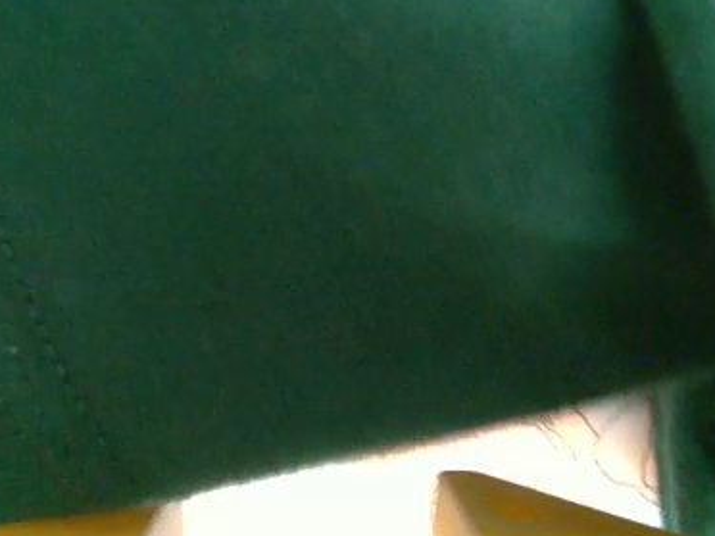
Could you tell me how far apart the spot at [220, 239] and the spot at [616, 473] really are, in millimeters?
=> roughly 71 millimeters
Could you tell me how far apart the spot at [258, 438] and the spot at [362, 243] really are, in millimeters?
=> roughly 26 millimeters
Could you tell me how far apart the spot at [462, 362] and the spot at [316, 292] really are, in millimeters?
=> roughly 18 millimeters
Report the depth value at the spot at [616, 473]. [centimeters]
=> Its depth is about 11.6 centimeters.
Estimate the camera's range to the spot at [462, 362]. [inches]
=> The depth is 3.4 inches.
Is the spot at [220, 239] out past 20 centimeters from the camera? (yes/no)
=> No
